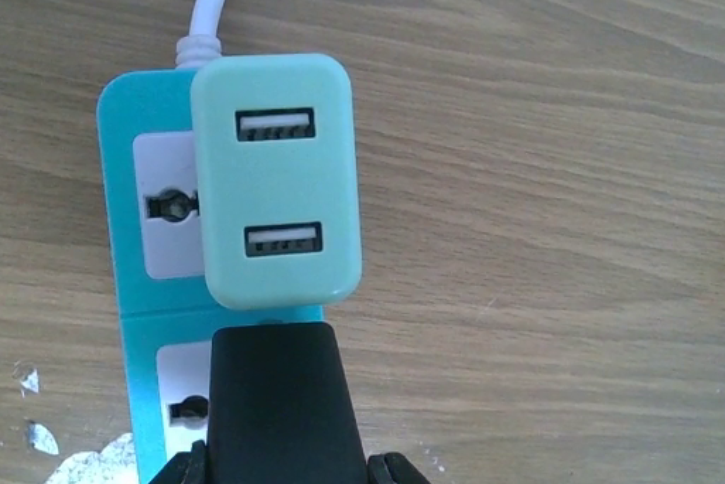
the mint green USB adapter at (270, 113) is the destination; in depth from the camera, the teal power strip at (173, 312) goes closer
For it to be horizontally centred in the picture, the teal power strip at (173, 312) would have to travel to the right.
Looking at the image, the mint green USB adapter at (270, 113) is positioned relative to the teal power strip at (173, 312) in this vertical direction: up.
